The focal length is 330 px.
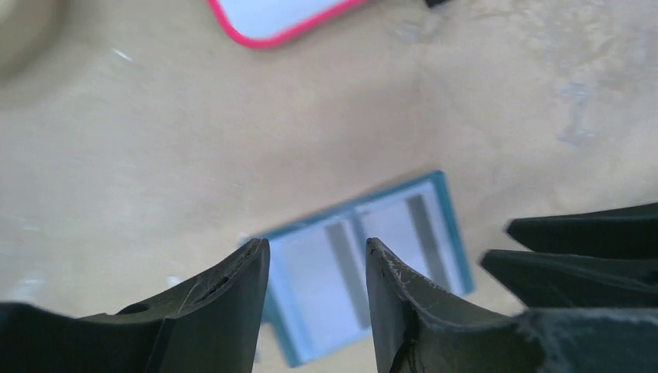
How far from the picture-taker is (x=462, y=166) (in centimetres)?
26.5

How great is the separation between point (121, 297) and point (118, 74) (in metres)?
0.144

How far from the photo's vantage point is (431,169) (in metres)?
0.259

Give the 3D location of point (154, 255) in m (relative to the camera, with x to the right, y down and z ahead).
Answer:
(-0.120, 0.044, 0.222)

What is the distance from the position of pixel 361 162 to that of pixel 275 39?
102 mm

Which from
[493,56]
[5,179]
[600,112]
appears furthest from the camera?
[600,112]

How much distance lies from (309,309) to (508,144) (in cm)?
20.5

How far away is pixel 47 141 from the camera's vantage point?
7.99 inches

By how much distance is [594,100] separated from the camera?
0.286 m

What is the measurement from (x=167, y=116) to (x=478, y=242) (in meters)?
0.252

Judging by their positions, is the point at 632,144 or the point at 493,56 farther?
the point at 632,144

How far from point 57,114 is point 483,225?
311 mm

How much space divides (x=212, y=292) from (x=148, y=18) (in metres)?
0.203

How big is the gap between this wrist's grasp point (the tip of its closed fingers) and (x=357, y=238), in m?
0.096

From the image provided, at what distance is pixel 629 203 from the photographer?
1.001 ft

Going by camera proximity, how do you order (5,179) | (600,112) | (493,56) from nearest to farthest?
(5,179)
(493,56)
(600,112)

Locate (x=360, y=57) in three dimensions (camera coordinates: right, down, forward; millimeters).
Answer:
(19, -95, 239)

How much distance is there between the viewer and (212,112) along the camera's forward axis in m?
0.222

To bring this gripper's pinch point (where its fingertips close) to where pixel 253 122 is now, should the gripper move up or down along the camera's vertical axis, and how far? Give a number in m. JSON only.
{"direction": "up", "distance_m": 0.071}

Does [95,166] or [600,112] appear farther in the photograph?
[600,112]

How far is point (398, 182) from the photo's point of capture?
254 mm

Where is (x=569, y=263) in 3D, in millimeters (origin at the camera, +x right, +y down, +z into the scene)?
(112, 35, 156)

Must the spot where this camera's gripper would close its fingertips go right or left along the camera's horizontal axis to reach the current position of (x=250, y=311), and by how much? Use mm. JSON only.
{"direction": "left", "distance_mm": 20}

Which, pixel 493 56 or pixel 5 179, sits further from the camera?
pixel 493 56

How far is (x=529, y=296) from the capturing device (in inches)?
6.99

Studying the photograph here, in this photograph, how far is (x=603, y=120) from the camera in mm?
290

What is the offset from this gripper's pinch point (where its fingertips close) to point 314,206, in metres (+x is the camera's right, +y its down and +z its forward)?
(-0.006, -0.013, 0.094)
